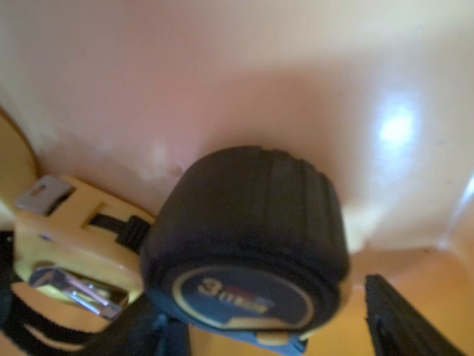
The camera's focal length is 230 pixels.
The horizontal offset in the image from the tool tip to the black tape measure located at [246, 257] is 0.2 inches left.
